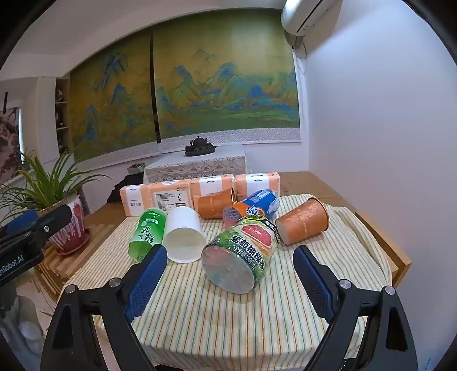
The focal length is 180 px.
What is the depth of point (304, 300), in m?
0.193
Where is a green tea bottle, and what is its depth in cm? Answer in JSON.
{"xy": [148, 233], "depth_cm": 27.8}
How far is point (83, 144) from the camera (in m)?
1.690
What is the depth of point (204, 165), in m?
1.099
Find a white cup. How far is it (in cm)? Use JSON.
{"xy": [184, 241], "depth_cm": 27.3}
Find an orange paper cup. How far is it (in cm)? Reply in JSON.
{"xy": [308, 219], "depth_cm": 28.3}
